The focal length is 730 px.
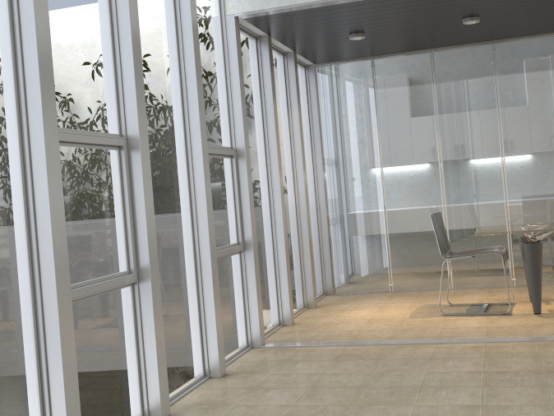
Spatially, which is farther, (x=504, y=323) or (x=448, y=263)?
(x=448, y=263)

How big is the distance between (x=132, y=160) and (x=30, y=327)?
1.23 m

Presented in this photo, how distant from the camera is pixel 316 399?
4.29m

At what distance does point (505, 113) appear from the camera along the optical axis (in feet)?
25.9

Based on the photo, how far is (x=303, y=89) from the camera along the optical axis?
838cm

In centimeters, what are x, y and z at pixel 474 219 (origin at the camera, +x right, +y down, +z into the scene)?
(219, 12, 805)

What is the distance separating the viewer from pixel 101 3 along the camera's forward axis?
405 cm

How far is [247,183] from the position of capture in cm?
588

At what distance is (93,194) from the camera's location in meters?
3.83

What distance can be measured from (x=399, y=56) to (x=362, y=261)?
7.80 ft

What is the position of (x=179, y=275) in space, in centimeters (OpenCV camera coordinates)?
(-64, 44, 478)

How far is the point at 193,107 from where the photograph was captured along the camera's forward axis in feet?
16.4

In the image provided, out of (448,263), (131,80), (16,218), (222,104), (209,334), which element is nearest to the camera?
(16,218)

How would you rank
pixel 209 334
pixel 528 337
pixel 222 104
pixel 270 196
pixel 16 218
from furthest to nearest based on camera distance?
pixel 270 196
pixel 222 104
pixel 528 337
pixel 209 334
pixel 16 218

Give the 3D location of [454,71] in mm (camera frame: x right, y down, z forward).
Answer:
(1980, -1523, 8051)

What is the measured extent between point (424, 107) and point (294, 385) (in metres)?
4.45

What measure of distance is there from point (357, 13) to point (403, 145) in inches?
94.8

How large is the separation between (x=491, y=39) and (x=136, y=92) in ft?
16.3

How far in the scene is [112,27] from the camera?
4.13 m

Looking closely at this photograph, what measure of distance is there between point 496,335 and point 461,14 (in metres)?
2.85

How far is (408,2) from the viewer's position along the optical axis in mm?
5888

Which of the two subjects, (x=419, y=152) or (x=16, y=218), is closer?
(x=16, y=218)

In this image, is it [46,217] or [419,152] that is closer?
[46,217]
